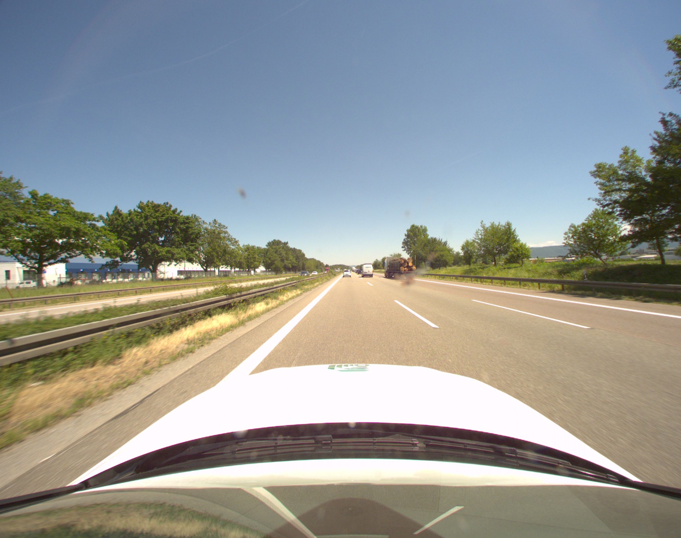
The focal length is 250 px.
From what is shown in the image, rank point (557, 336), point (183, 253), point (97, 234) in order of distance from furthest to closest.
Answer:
point (183, 253)
point (97, 234)
point (557, 336)

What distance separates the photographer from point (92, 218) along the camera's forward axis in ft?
119

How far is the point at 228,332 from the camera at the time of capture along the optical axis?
652 centimetres

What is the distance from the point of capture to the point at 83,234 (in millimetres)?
33929

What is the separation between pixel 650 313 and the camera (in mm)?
8324

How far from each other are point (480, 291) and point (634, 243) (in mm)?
9392

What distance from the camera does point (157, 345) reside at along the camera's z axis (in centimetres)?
494

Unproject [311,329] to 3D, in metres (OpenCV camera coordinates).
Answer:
(-0.85, 1.57, 6.54)

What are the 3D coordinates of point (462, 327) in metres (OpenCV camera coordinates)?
(3.02, 1.51, 6.55)

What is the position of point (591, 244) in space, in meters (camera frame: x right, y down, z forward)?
(20.92, -1.94, 21.67)

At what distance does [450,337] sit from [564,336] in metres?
2.45

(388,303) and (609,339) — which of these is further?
(388,303)

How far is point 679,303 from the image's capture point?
10.4 meters

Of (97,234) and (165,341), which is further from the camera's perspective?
(97,234)

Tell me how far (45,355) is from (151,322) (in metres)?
1.83

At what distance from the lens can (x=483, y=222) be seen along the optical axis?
36.1 metres

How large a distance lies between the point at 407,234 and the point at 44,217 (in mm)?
71171

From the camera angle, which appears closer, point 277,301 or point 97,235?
point 277,301

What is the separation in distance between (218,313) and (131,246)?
54523 millimetres

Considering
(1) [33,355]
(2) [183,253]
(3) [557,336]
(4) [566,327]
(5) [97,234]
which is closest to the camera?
(1) [33,355]

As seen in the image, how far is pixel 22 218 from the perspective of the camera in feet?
91.7

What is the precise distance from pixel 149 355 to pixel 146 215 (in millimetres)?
54647

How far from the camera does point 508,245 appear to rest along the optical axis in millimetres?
34120
